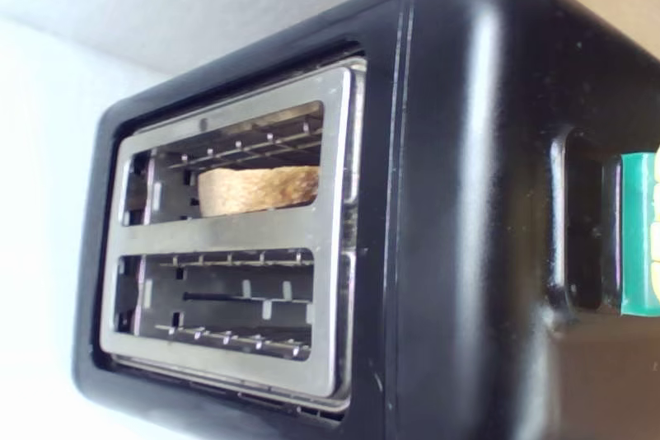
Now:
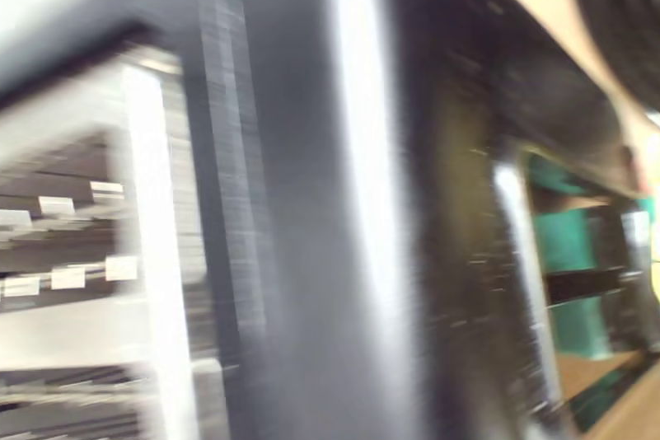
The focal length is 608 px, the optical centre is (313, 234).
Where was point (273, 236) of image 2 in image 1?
[411, 175]
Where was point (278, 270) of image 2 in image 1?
[411, 196]
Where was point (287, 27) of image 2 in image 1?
[440, 50]
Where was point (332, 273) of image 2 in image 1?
[442, 198]
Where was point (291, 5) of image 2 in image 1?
[444, 37]
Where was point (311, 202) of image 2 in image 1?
[437, 155]
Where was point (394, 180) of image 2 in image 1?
[487, 146]
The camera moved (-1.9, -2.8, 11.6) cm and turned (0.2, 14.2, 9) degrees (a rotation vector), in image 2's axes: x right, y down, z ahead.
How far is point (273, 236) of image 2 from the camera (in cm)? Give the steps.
Same point in image 1: (411, 175)
Lens distortion: small
With the camera's turn undone = (411, 175) rotated by (-0.2, -14.2, -9) degrees = (250, 175)
Shift in y = 175 - 236 = -61 px
Pixels from centre = 175 - 234 = -59 px
Depth = (focal length × move down - pixels from centre × move ahead) / shift = (608 × (-2.8) - (-59) × 11.6) / (-61) = (-1702.4 - (-684.4)) / (-61) = -1018 / (-61) = 16.7 cm
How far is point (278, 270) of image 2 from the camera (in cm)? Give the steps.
Same point in image 1: (411, 196)
Lens distortion: small
With the camera's turn undone = (411, 196) rotated by (-0.2, -14.2, -9) degrees = (253, 195)
Shift in y = 195 - 270 = -75 px
Pixels from centre = 195 - 234 = -39 px
Depth = (focal length × move down - pixels from centre × move ahead) / shift = (608 × (-2.8) - (-39) × 11.6) / (-75) = (-1702.4 - (-452.4)) / (-75) = -1250 / (-75) = 16.7 cm
